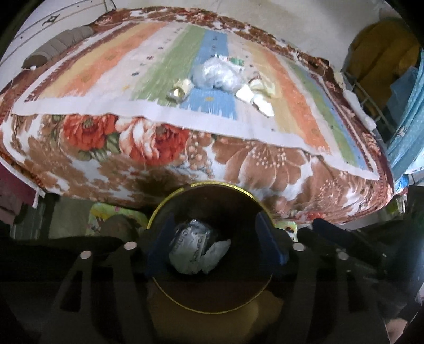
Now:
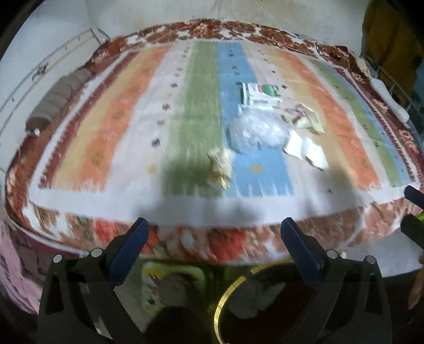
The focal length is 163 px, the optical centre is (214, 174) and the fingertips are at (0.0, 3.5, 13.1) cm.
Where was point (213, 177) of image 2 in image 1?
[172, 90]
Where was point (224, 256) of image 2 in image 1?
[166, 153]
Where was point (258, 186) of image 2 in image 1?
[207, 108]
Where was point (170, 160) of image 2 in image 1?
[143, 83]
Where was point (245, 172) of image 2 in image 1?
[199, 99]
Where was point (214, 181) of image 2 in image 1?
[172, 91]
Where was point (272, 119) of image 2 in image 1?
[228, 67]
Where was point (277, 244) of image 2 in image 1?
[217, 152]
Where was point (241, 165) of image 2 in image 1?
[196, 95]
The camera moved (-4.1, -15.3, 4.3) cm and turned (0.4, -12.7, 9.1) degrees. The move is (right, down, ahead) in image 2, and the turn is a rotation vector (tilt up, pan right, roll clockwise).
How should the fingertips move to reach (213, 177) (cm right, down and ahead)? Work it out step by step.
Same point in image 1: (172, 90)
Lens distortion: too large to triangulate
Estimated depth ≈ 24.2 cm
Right of the camera ≈ -0.1 cm
Down from the camera ≈ 0.3 cm
From the fingertips = (right, down, depth) - fingertips = (-0.1, 0.3, 24.2) - (0.0, 3.5, 13.1) = (-0.1, -3.2, 11.1) cm
Between the fingers? no
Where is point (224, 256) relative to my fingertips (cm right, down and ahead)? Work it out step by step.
Same point in image 1: (166, 153)
Lens distortion: too large to triangulate
Estimated depth ≈ 23.1 cm
Right of the camera ≈ 1.5 cm
Down from the camera ≈ 12.7 cm
From the fingertips = (right, down, depth) - fingertips = (1.5, 12.7, 23.1) - (0.0, 3.5, 13.1) = (1.5, 9.2, 10.0) cm
Between the fingers? no
